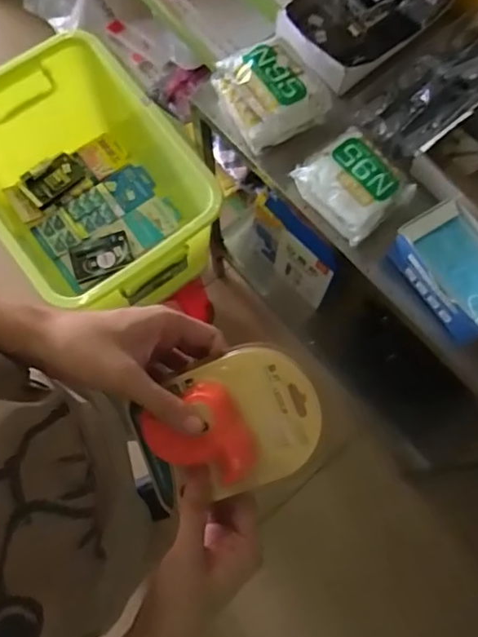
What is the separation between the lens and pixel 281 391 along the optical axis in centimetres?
42.0

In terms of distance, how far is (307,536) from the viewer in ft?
4.790

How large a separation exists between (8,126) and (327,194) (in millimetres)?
777

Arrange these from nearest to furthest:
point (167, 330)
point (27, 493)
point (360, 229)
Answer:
point (27, 493)
point (167, 330)
point (360, 229)

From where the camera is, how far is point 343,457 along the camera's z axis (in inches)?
59.03

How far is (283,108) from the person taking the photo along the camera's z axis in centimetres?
81.7

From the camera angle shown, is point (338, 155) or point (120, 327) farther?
point (338, 155)

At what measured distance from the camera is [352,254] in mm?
857

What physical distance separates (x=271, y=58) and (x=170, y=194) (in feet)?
1.865

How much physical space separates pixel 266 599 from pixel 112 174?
115.9 cm

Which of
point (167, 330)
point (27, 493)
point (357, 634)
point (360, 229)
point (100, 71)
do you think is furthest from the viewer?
point (357, 634)

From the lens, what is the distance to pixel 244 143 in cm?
88.7

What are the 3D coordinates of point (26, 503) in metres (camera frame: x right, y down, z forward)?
(-0.144, 0.126, 0.371)

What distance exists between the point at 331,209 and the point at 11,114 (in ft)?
2.562

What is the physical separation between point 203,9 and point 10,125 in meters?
0.555

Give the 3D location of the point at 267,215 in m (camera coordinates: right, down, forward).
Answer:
(0.062, -0.223, 1.222)

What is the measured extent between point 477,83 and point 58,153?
0.918 meters

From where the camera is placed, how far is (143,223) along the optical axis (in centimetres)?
132.7

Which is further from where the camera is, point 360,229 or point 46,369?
point 360,229

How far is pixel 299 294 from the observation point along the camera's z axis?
138.9 centimetres

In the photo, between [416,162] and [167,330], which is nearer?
[167,330]

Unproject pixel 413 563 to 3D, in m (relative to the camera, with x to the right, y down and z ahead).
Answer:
(0.455, 0.637, 1.397)

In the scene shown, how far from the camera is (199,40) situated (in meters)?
1.416
